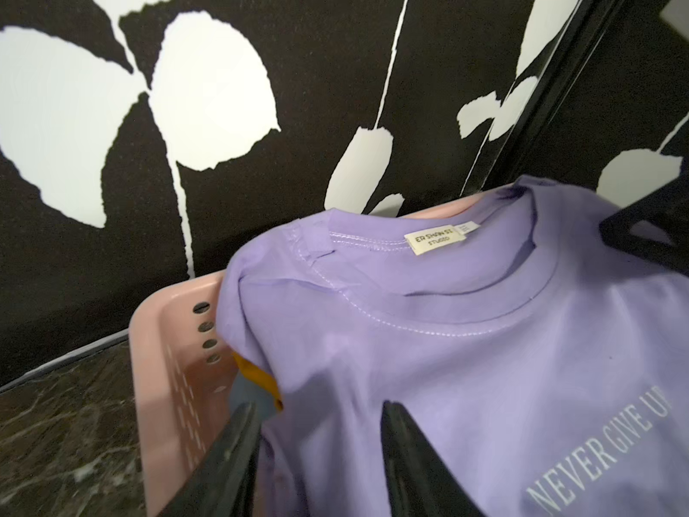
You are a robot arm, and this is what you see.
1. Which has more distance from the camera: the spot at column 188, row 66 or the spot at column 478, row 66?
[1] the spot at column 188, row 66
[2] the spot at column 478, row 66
[2] the spot at column 478, row 66
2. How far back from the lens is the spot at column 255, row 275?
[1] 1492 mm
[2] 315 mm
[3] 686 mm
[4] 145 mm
[4] 145 mm
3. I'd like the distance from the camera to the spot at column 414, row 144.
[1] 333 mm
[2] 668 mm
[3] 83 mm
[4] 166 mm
[1] 333 mm
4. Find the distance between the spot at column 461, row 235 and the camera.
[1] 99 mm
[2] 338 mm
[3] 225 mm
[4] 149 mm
[3] 225 mm
